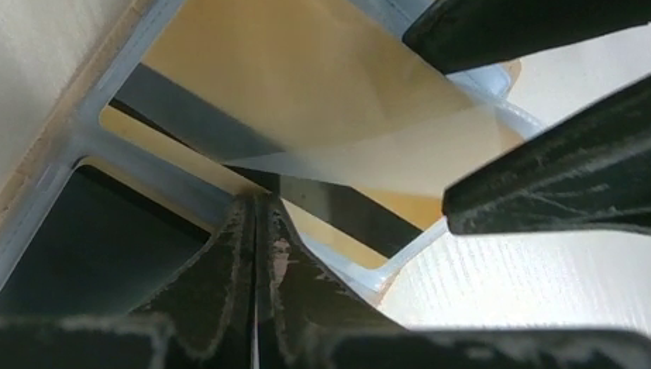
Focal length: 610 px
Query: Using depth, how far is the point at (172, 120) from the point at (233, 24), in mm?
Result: 27
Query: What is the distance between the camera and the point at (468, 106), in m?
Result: 0.175
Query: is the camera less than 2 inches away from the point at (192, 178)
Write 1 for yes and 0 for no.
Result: 0
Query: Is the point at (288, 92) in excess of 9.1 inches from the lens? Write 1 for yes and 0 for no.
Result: 0
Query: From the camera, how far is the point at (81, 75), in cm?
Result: 12.7
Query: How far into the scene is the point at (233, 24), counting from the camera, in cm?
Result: 13.9
